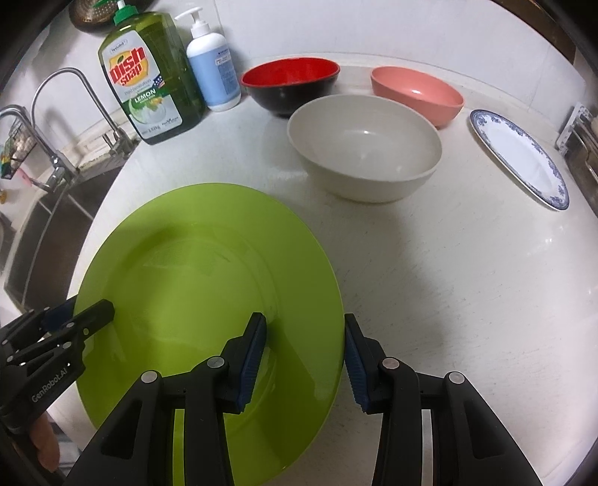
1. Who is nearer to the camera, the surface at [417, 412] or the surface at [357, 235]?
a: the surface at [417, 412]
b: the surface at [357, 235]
a
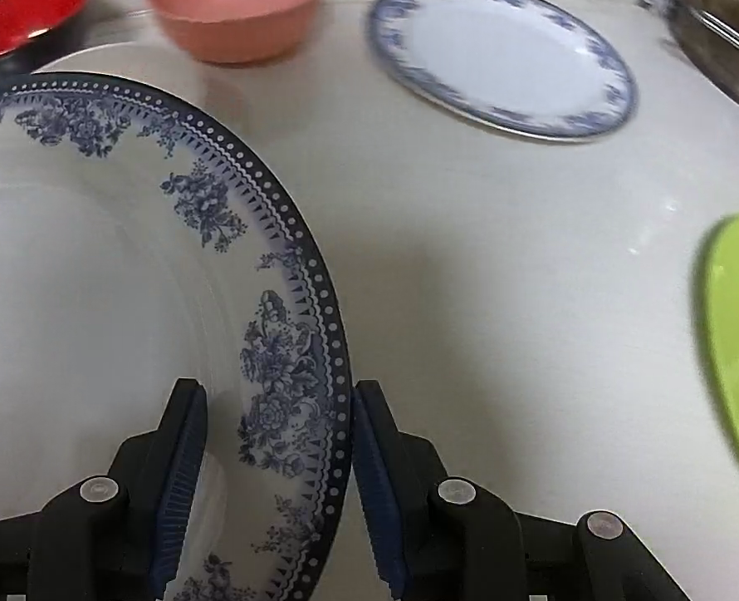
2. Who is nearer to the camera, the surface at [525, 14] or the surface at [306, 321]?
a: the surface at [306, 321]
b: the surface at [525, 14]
a
